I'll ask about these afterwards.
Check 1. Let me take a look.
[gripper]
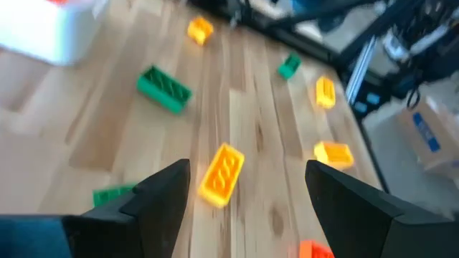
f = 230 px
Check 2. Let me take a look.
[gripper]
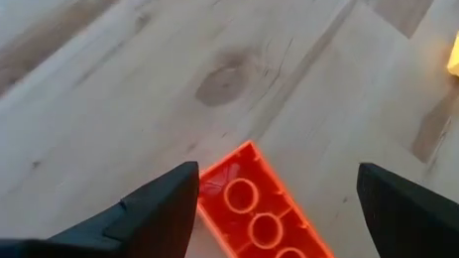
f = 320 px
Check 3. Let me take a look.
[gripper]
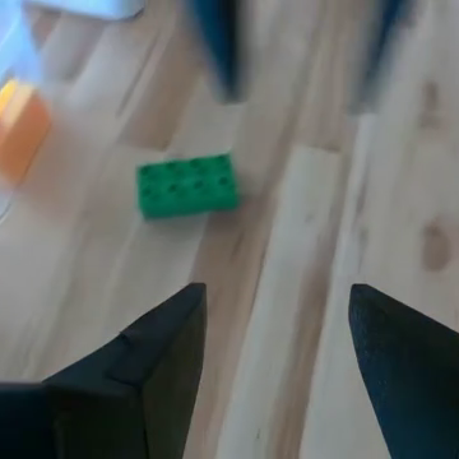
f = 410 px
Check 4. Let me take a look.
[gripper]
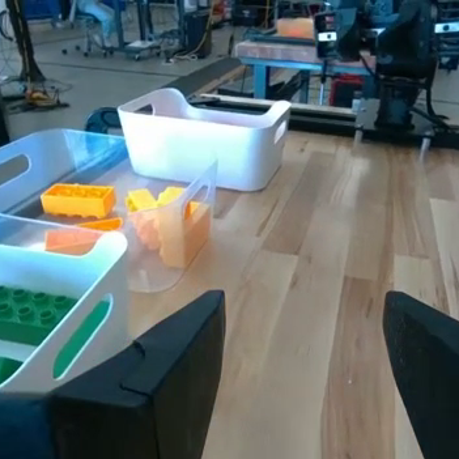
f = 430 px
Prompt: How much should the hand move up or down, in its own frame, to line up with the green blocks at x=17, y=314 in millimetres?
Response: down 89 millimeters

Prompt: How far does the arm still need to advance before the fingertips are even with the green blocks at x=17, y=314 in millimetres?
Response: about 152 millimeters

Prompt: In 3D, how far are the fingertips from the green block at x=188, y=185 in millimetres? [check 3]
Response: about 175 millimeters

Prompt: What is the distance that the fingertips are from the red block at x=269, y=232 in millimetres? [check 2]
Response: about 26 millimeters

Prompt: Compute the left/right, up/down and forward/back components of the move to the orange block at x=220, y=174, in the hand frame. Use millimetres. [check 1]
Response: left 22 millimeters; down 79 millimeters; forward 131 millimeters

